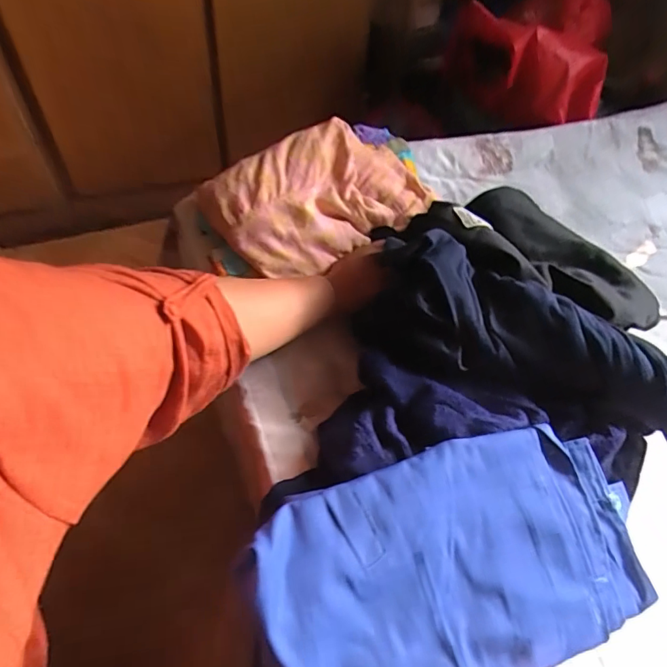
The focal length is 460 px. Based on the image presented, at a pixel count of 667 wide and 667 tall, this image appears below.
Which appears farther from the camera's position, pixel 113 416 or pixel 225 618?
pixel 225 618

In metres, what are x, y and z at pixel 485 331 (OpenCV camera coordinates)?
(0.156, -0.002, 0.477)

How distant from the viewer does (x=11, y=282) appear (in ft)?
0.760

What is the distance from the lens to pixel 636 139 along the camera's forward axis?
900mm

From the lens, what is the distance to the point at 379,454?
17.78 inches

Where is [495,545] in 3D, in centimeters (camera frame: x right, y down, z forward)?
(13.8, 18.0, 39.4)

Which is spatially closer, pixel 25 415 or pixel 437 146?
pixel 25 415

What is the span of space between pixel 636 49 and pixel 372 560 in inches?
64.91

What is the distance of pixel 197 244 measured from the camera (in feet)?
2.036

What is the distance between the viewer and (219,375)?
1.466 ft

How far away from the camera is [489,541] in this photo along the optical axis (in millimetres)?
394

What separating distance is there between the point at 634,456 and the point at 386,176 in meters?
0.474

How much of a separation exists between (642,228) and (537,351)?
48.2 centimetres

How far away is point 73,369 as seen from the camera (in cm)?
26.5

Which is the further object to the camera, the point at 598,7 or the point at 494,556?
the point at 598,7

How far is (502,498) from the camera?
409 mm

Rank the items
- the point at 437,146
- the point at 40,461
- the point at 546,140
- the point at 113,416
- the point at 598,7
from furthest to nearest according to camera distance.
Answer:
1. the point at 598,7
2. the point at 546,140
3. the point at 437,146
4. the point at 113,416
5. the point at 40,461

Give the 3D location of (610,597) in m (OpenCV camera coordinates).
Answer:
(0.246, 0.235, 0.413)

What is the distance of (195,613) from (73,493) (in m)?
0.630

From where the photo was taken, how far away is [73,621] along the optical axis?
0.735 metres

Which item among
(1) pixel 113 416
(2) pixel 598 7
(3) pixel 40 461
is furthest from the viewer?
(2) pixel 598 7

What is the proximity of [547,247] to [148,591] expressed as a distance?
0.823 metres

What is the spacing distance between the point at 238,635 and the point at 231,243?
672 mm
